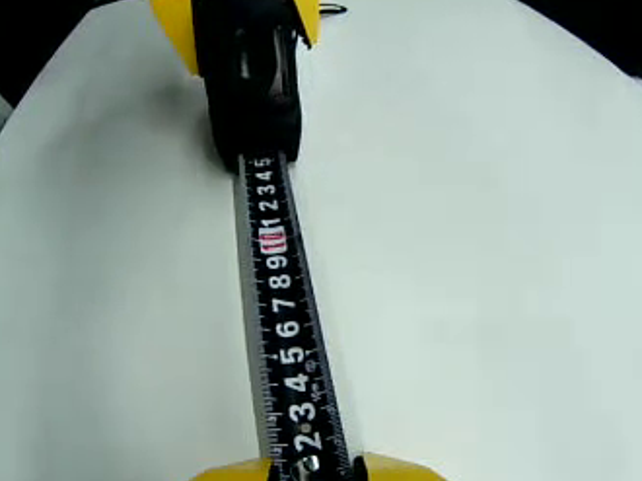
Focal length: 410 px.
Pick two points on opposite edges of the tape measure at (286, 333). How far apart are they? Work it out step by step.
Physical span ≈ 2.6 cm
Opposite edges: (248, 342), (320, 326)
Span in the image = √((320 − 248)² + (342 − 326)²) = 74 px
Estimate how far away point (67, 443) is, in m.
0.128
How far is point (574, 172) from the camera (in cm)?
20.5
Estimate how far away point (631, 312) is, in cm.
15.0
